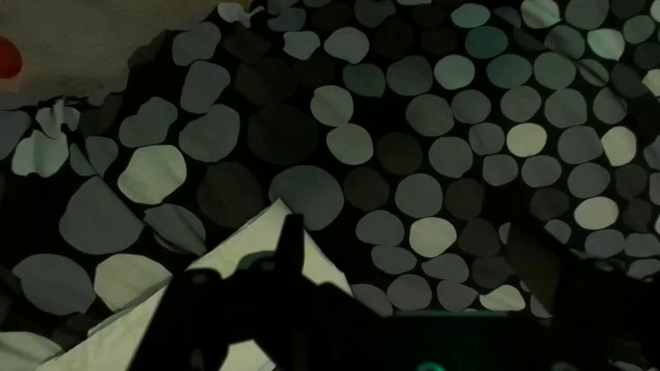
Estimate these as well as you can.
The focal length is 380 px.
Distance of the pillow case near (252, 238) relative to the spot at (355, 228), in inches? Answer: The distance separating the spot at (355, 228) and the pillow case near (252, 238) is roughly 4.7 inches.
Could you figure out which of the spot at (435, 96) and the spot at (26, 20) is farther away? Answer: Seen from the camera, of the spot at (435, 96) and the spot at (26, 20) the further one is the spot at (26, 20).
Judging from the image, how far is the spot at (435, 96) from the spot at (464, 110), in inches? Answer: A string stretched from the spot at (435, 96) to the spot at (464, 110) would measure 1.4 inches.
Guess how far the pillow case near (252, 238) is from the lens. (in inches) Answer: In camera coordinates, the pillow case near (252, 238) has a depth of 17.2 inches.
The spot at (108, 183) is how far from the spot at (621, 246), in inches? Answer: The distance from the spot at (621, 246) to the spot at (108, 183) is 24.2 inches.
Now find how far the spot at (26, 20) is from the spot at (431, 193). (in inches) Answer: The Euclidean distance from the spot at (431, 193) to the spot at (26, 20) measures 47.2 inches.
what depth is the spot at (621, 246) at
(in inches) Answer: The range from the camera to the spot at (621, 246) is 17.8 inches.
